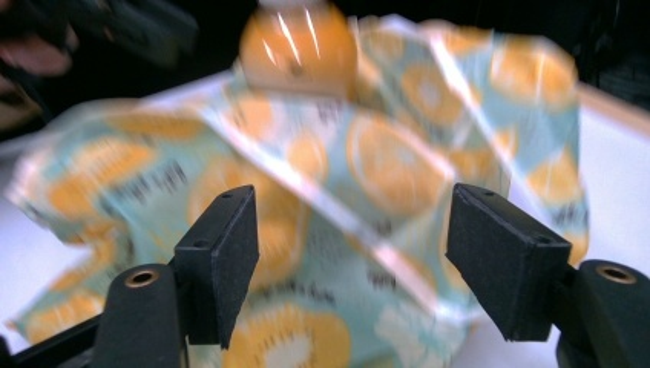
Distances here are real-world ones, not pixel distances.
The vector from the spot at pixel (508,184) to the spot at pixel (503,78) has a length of 2.0 inches.
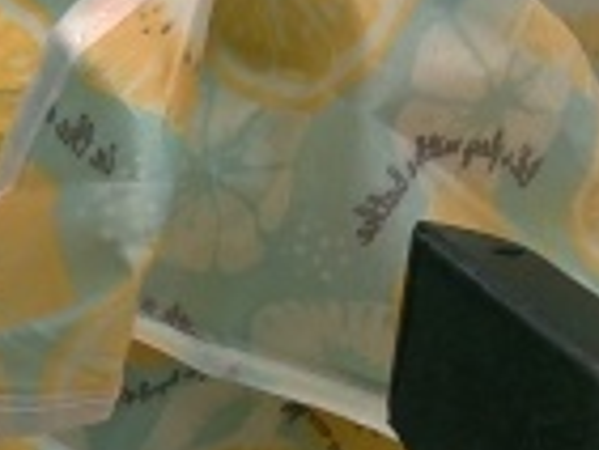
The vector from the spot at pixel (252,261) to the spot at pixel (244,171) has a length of 0.6 inches.
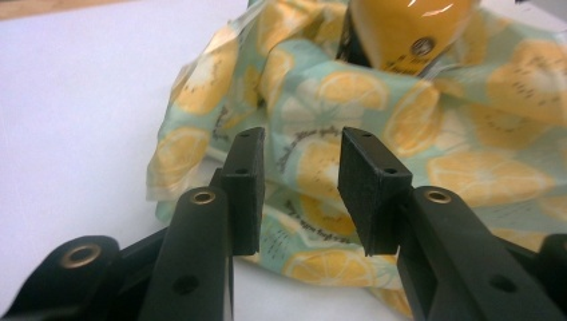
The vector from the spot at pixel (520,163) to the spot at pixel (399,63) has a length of 3.1 inches.
